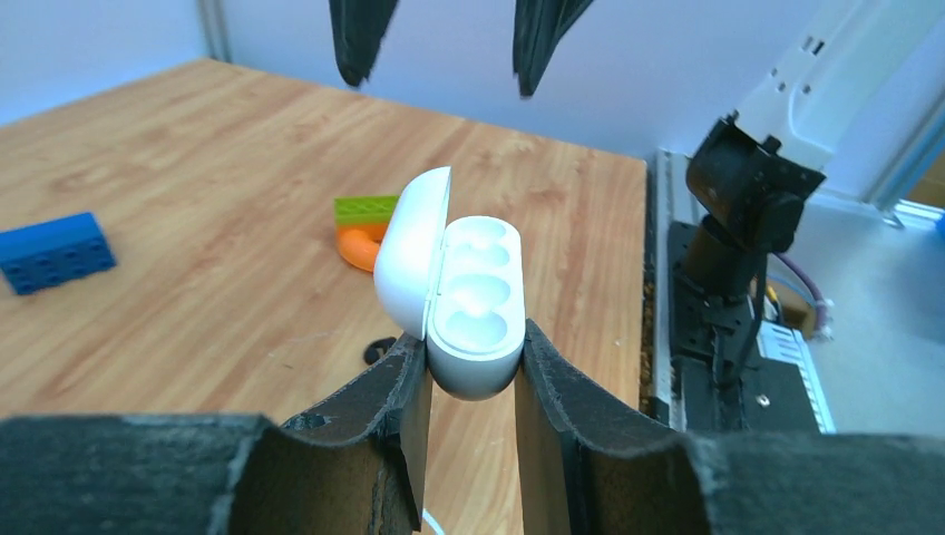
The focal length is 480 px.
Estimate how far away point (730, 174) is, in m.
0.36
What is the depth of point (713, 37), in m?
0.59
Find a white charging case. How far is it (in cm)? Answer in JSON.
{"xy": [447, 270], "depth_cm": 12.3}
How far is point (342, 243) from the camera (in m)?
0.42
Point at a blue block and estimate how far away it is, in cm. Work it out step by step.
Pixel: (54, 251)
Edge pixels: (48, 222), (62, 283)
Apparent size = sqrt((62 - 48)**2 + (283 - 222)**2) = 63 px
Real size ~ 4.8 cm
Depth = focal length * real size / apparent size = 480 * 4.8 / 63 = 36.6 cm
